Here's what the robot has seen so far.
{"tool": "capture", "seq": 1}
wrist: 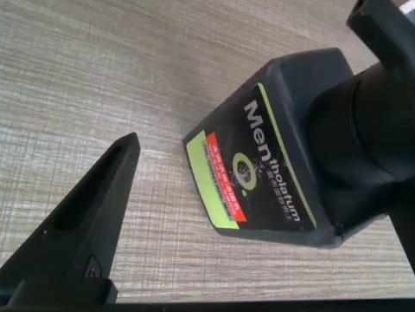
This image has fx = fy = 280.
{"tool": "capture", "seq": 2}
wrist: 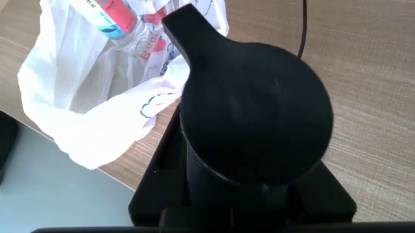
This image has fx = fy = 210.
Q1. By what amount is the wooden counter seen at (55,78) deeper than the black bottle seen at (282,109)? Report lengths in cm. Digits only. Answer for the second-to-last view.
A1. 5.9

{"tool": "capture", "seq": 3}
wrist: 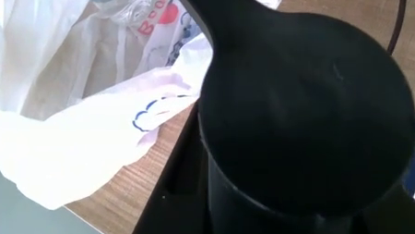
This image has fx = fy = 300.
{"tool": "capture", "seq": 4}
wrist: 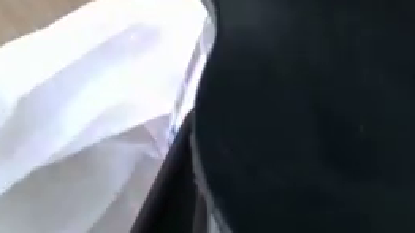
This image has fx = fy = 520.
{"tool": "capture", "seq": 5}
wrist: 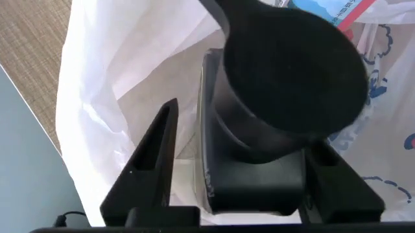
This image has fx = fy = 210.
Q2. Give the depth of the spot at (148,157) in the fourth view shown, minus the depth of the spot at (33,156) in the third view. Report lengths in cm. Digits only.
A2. 14.5

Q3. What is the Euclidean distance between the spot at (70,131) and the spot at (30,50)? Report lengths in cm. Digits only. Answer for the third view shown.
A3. 16.1

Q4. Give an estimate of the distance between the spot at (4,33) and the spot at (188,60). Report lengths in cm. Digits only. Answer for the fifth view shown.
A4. 16.2

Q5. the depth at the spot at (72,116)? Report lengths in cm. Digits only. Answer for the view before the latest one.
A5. 36.0

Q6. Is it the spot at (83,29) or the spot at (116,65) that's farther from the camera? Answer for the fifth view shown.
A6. spot at (116,65)

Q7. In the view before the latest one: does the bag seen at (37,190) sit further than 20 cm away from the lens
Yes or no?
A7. yes

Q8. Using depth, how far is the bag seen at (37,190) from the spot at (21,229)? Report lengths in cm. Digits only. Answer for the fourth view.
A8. 2.7

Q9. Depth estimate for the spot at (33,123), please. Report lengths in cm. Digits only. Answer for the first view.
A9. 14.7

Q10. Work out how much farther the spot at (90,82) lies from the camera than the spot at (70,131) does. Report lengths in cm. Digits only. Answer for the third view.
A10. 10.7

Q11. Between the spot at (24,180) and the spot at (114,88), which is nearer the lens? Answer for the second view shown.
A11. spot at (114,88)

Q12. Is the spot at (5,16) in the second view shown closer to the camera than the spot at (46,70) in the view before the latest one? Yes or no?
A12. no

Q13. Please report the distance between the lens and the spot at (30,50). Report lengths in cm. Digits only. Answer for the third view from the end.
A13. 33.4

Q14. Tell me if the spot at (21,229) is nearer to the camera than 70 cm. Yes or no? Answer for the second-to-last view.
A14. yes

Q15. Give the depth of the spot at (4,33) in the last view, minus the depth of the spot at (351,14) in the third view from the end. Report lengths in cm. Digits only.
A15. -8.3

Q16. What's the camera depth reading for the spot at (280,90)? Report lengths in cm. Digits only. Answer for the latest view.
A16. 4.6

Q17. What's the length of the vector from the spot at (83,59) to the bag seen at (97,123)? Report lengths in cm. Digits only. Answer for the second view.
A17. 16.5

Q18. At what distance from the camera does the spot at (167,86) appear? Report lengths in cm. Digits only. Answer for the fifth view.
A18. 18.0

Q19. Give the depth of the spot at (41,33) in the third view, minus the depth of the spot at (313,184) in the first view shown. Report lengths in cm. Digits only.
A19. 23.9

